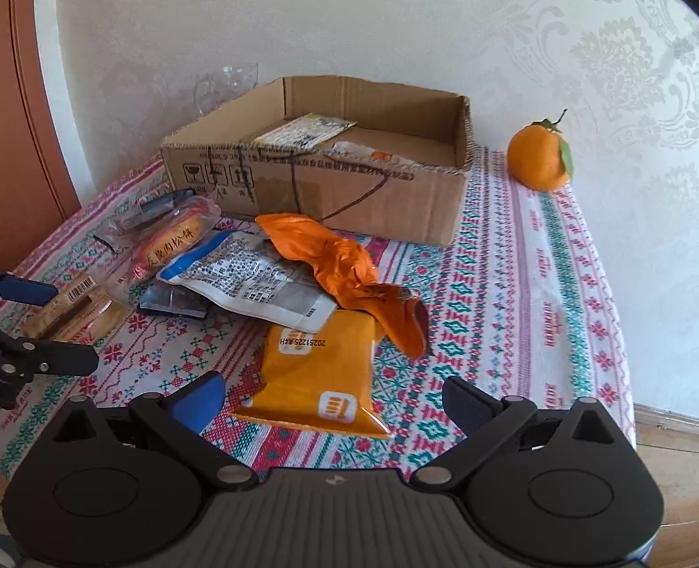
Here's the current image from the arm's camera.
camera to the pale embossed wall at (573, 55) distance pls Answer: Approx. 292 millimetres.
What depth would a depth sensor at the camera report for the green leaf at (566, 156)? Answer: Approx. 311 millimetres.
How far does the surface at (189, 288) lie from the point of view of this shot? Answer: Approx. 186 millimetres.
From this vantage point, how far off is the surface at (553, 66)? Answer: Approx. 316 millimetres.
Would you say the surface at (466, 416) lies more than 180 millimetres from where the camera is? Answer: Nope.
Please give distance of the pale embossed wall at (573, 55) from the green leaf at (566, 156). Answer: Approx. 161 millimetres.
